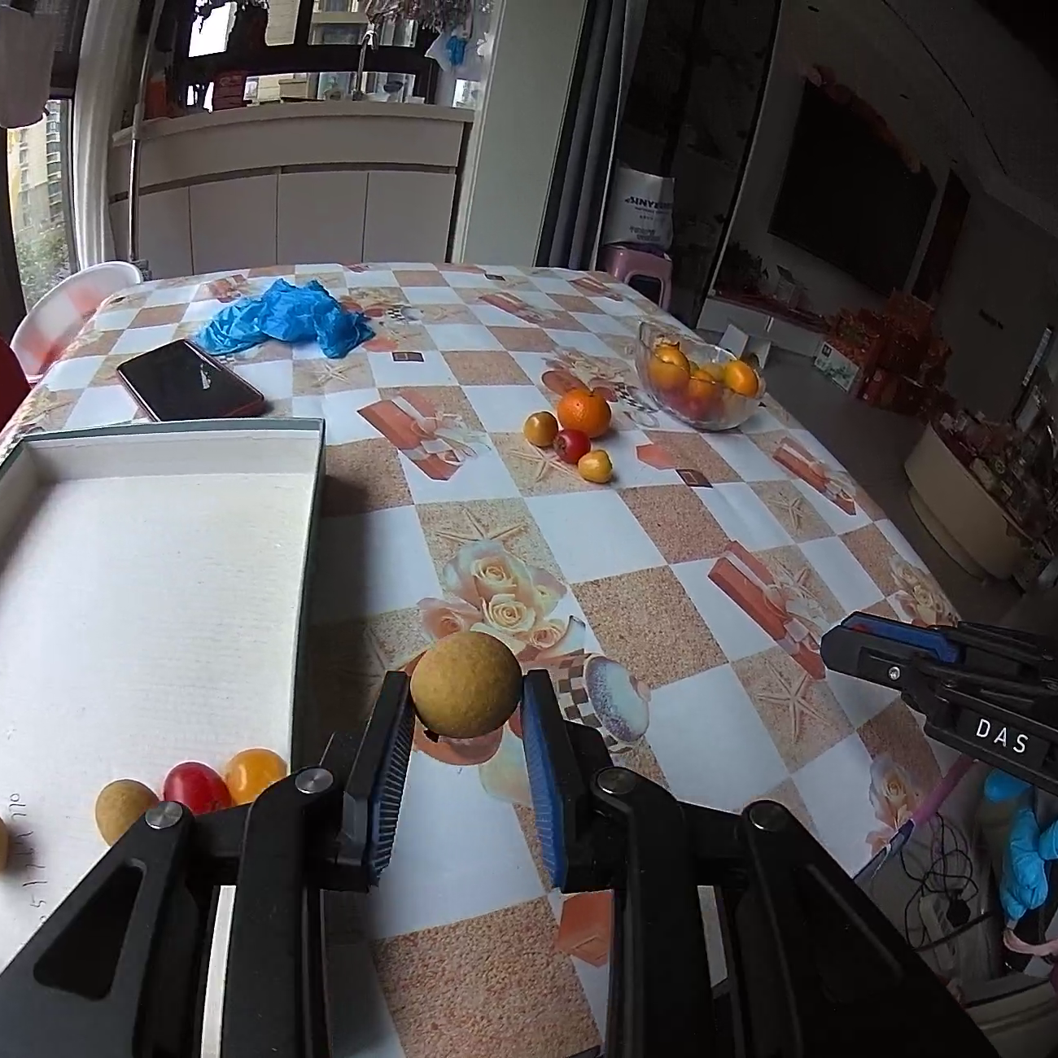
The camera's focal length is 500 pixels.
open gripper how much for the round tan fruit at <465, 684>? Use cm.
2.6

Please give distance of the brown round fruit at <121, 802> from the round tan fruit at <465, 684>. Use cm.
12.0

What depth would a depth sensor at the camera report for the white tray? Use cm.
18.6

